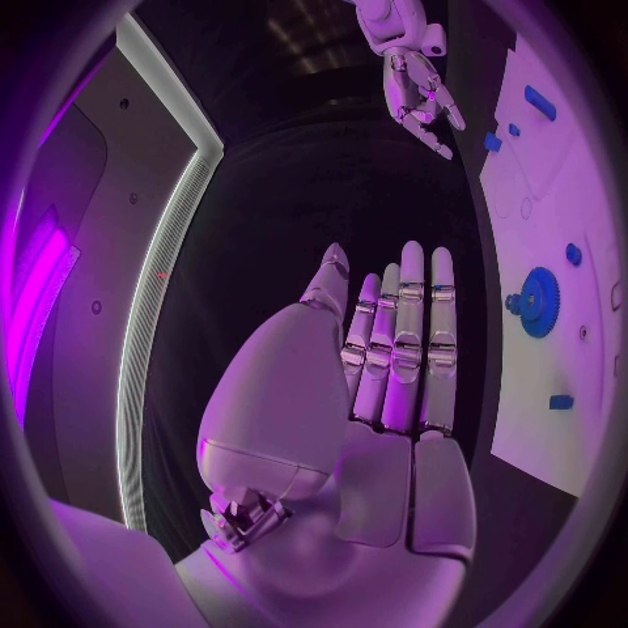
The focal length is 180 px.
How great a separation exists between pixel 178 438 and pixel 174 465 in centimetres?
12.4

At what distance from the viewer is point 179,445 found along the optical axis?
1.936ft

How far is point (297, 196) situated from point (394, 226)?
40.0 cm

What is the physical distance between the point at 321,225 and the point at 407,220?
0.291 meters

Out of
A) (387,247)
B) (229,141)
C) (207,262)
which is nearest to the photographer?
(387,247)

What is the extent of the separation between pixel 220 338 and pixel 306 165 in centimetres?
70.8

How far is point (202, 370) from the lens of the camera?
63.0 cm

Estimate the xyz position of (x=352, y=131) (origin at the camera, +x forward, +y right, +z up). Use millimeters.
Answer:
(691, 175, 718)

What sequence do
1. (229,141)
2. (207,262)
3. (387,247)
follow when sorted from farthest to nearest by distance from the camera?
(229,141)
(207,262)
(387,247)

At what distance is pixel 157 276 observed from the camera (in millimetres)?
898

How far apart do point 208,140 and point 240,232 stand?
1.115 metres

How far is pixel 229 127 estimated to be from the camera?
106.4 centimetres

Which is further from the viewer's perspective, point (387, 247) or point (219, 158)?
point (219, 158)

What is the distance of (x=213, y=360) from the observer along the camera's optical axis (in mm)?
618

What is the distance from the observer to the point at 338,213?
1.906 feet

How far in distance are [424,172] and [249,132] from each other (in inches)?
52.37

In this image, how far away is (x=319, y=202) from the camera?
2.044 ft

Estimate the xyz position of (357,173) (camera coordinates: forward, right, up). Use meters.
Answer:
(0.603, 0.159, 0.440)

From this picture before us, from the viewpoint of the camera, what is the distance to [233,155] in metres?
1.110

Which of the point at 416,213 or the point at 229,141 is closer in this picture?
the point at 416,213

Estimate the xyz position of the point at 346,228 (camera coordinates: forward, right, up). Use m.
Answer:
(0.554, 0.095, 0.226)

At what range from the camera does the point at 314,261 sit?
0.563 metres

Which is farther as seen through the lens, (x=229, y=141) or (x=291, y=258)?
(x=229, y=141)
